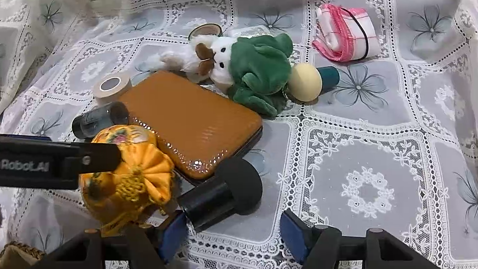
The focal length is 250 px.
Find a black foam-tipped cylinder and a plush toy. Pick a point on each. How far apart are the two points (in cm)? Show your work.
Black foam-tipped cylinder: pixel (233, 189), depth ≈ 15.4 cm
Plush toy: pixel (251, 70), depth ≈ 20.0 cm
Offset across the image ≈ 9.3 cm
Depth offset = 20.0 - 15.4 = 4.6 cm
Total distance = sqrt(offset across the image^2 + depth offset^2) = sqrt(9.3^2 + 4.6^2) = 10.4 cm
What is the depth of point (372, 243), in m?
0.075
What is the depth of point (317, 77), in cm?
21.5
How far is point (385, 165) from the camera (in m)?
0.180
